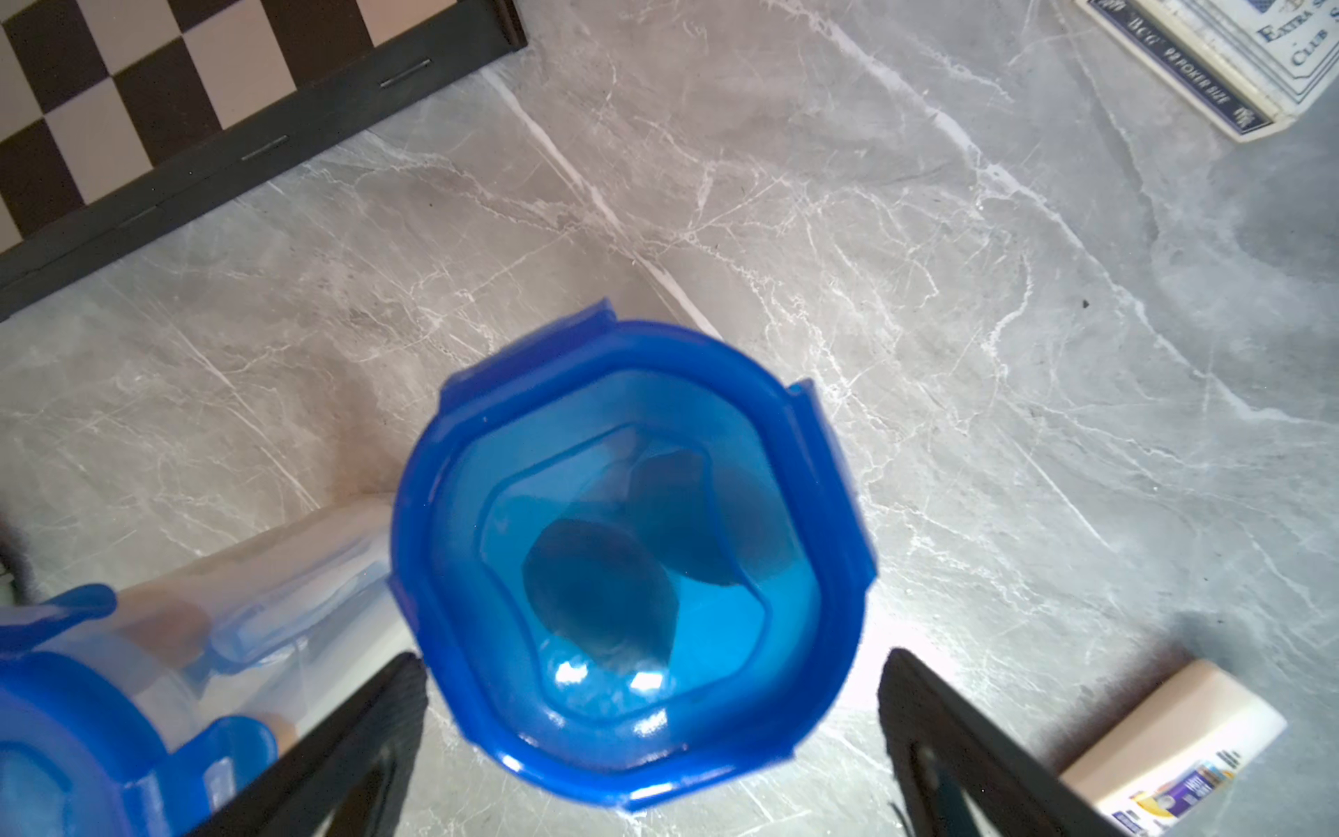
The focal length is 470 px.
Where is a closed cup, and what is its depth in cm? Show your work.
Pixel: (631, 565)
Edges: (539, 332), (722, 780)
Size in the image = √((722 - 539)² + (780 - 332)²) = 484 px
Real size ≈ 8.4 cm
Depth = focal length · real size / size in the image = 470 · 8.4 / 484 = 8.2 cm
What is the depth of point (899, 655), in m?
0.09
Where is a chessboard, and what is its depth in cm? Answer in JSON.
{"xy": [145, 109], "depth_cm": 18.9}
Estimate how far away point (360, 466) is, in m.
0.24
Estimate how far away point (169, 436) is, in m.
0.25
